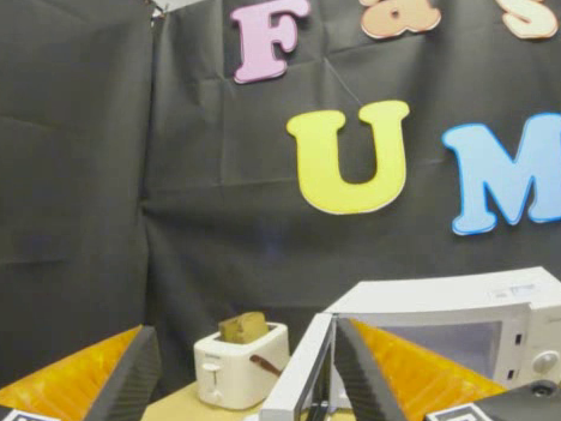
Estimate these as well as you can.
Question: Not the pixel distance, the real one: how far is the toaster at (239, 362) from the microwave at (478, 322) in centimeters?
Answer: 43.3

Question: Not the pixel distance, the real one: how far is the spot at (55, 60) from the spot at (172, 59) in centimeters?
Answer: 49.5

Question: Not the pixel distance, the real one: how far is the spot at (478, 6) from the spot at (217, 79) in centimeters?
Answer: 91.3

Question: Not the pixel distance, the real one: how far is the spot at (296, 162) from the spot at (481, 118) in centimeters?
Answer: 53.8

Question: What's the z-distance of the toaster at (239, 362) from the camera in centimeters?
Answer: 68.2

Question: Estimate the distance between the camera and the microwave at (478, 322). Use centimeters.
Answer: 52.5

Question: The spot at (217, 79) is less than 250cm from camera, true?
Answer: Yes.

